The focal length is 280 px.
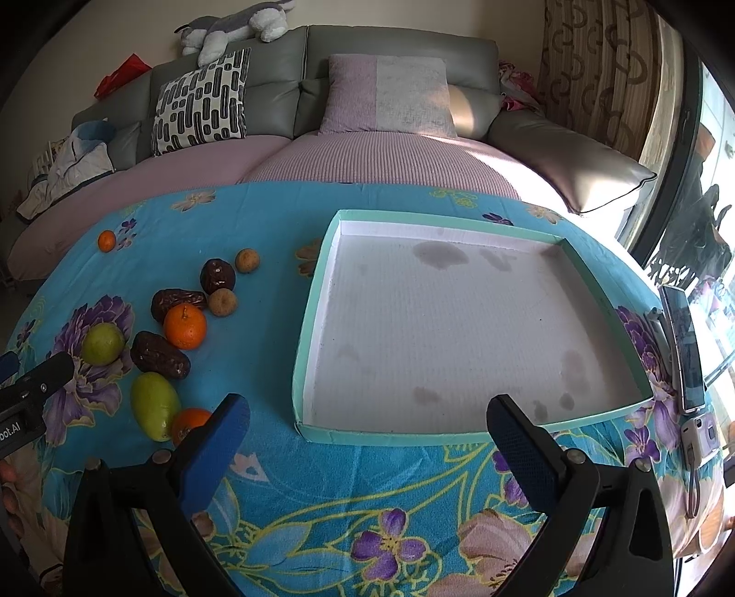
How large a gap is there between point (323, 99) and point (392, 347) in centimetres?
97.5

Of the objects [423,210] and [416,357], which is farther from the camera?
[423,210]

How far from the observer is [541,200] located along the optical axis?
484mm

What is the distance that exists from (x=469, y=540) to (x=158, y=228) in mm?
513

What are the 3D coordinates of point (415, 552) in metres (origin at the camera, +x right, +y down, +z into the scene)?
(0.028, 0.134, 0.116)

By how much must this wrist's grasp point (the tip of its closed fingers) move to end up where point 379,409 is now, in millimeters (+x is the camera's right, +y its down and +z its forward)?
(8, 25, 49)

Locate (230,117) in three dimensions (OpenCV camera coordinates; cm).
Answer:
(-44.8, -65.5, 67.9)

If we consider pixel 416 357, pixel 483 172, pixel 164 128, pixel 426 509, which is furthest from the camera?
pixel 164 128

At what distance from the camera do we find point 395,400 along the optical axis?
0.599 ft

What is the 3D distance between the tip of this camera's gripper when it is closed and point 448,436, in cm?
5.7

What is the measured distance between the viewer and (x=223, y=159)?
1.913 feet

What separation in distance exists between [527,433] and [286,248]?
290mm

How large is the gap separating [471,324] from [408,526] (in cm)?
16.5

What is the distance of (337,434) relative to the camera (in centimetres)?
14.0

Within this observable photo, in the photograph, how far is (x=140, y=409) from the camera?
0.446 feet

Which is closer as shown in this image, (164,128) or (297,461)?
(297,461)

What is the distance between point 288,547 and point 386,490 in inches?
2.70

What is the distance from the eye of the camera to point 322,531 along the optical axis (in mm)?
123

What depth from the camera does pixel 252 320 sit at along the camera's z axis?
8.89 inches

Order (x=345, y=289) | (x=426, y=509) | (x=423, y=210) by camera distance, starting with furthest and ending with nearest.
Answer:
(x=423, y=210)
(x=345, y=289)
(x=426, y=509)

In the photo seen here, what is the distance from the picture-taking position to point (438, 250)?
0.973ft

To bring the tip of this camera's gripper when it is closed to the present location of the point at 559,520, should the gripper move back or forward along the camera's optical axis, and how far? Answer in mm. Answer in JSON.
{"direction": "back", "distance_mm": 92}

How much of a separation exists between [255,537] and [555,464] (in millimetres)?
157

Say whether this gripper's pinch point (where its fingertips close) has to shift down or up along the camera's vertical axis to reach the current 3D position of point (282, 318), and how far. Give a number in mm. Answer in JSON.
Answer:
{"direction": "up", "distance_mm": 35}

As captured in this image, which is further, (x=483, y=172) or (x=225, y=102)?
(x=225, y=102)

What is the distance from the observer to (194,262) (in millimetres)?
279

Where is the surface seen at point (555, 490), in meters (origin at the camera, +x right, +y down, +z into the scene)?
(0.050, 0.046, 0.051)
